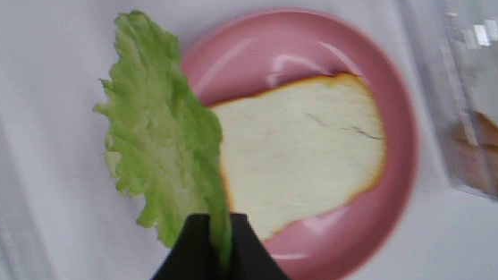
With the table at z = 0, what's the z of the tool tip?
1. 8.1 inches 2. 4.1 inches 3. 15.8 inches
1. 8.1 inches
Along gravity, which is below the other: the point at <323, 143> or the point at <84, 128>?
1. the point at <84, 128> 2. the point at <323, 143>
1. the point at <84, 128>
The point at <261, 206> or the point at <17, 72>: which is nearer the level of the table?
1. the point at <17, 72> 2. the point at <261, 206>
1. the point at <17, 72>
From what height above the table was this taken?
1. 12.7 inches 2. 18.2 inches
1. 12.7 inches
